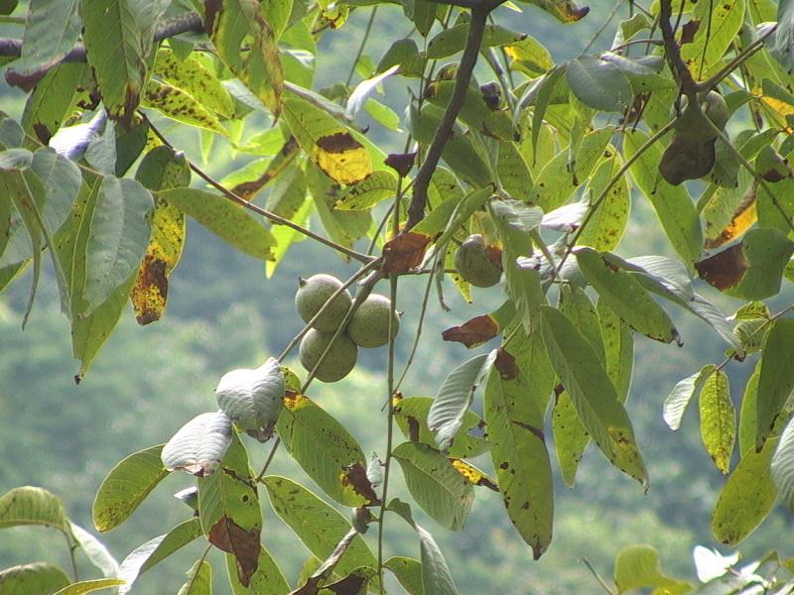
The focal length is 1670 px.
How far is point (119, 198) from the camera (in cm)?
116.4
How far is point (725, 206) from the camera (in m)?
1.446
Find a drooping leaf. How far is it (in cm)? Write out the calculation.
Location: (593, 393)
Edges: (545, 305), (644, 486)
Apparent size = √((644 - 545)² + (486 - 305)²) = 206 px
True size ≈ 14.3 cm
Distance = focal length × true size / apparent size = 1670 × 14.3 / 206 = 115.9 cm
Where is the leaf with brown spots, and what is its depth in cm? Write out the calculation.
Location: (232, 511)
Edges: (232, 429), (242, 584)
Apparent size = √((242 - 232)² + (584 - 429)²) = 155 px
True size ≈ 11.1 cm
Distance = focal length × true size / apparent size = 1670 × 11.1 / 155 = 119.6 cm
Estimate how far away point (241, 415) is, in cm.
112.7
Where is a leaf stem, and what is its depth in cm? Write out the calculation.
Location: (266, 212)
Edges: (143, 115), (369, 262)
Apparent size = √((369 - 143)² + (262 - 115)²) = 270 px
True size ≈ 21.6 cm
Distance = focal length × true size / apparent size = 1670 × 21.6 / 270 = 133.6 cm
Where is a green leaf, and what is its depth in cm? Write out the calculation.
Location: (522, 450)
Edges: (516, 337), (534, 557)
Apparent size = √((534 - 516)² + (557 - 337)²) = 221 px
True size ≈ 16.1 cm
Distance = focal length × true size / apparent size = 1670 × 16.1 / 221 = 121.7 cm
